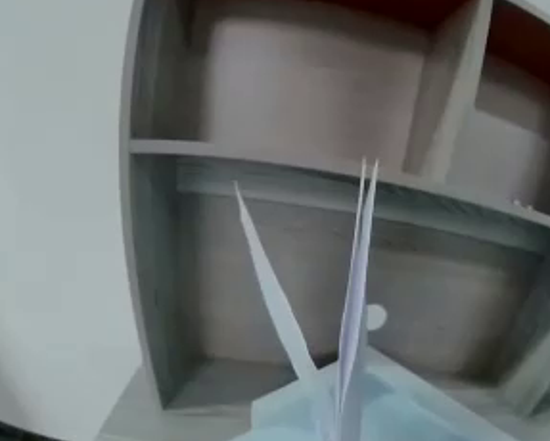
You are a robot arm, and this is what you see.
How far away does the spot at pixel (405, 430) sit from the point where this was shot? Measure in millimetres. It's 298mm away.
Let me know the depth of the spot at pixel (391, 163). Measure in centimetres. Maybe 37.7cm.
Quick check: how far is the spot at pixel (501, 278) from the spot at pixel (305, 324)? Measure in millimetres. Around 349mm.
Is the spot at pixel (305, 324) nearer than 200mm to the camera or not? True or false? false
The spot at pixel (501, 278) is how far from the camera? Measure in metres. That's 0.397m.
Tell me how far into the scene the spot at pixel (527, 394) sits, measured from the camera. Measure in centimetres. It's roughly 32.2cm from the lens.
